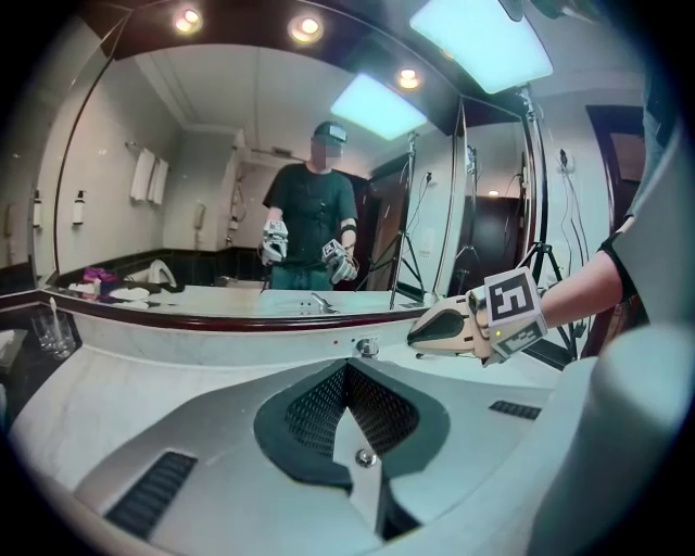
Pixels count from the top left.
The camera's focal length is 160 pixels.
How far into the scene is the faucet at pixel (367,349), counting from the camera (cm)? A rough figure will do.
Answer:
33
Compute the depth of point (454,184) in camera coordinates. In cm, please. A rough figure will do.
Answer:
83
Give me the depth of point (250,275). In cm, please. A rough figure will do.
Answer:
207
Quick one: depth of point (308,207) (cm)? A rough figure will do.
Answer:
84
Which one is farther, camera-wise: point (446,272) or point (395,341)?
Answer:
point (446,272)
what depth is point (411,289) at
In cm, please. A rough figure will do.
Answer:
110
